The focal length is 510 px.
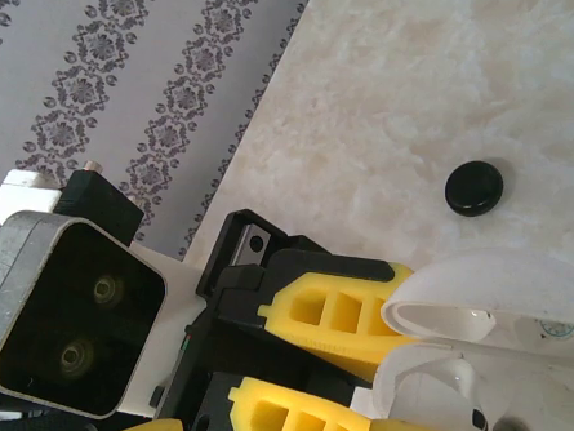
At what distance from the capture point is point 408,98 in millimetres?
545

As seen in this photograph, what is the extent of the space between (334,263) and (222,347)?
45 mm

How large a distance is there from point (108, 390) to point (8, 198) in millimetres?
66

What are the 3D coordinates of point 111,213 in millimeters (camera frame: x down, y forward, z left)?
(0, 139, 48)

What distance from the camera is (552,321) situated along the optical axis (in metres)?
0.095

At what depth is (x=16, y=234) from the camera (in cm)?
11.7

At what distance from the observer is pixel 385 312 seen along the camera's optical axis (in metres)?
0.105

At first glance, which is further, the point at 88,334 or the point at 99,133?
the point at 99,133

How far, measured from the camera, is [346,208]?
0.552 m

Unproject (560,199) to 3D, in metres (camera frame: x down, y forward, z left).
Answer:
(-0.012, 0.404, -0.215)

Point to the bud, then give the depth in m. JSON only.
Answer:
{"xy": [449, 394], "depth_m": 0.101}

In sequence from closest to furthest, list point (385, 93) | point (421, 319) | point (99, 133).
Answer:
point (421, 319) → point (385, 93) → point (99, 133)

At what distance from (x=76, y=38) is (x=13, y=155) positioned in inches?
6.36

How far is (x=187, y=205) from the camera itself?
2.570 feet

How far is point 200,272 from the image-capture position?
177 millimetres

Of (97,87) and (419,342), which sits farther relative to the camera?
(97,87)

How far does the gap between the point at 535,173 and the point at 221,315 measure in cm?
35.9

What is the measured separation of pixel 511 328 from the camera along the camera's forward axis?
0.321ft

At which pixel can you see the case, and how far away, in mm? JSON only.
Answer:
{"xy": [559, 421], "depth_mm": 94}
